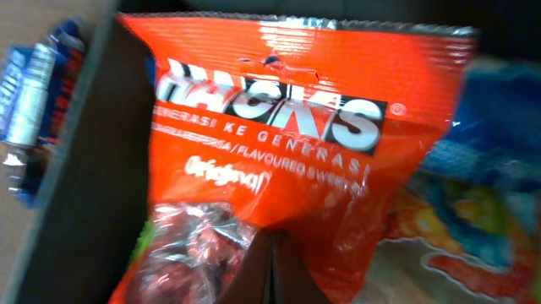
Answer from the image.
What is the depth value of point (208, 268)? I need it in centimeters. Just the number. 9.4
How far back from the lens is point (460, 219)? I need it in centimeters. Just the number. 9.5
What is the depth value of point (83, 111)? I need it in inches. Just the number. 4.0
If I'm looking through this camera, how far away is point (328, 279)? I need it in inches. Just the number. 3.5
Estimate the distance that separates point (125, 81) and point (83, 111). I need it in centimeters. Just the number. 1.9
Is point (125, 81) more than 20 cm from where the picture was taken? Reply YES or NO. NO
